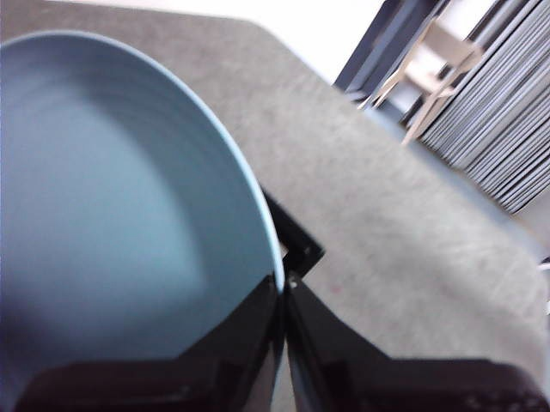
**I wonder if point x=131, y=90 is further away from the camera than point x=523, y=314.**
nope

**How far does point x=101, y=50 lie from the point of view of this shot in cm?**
roughly 14.5 cm

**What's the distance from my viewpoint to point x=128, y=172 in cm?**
roughly 16.2 cm

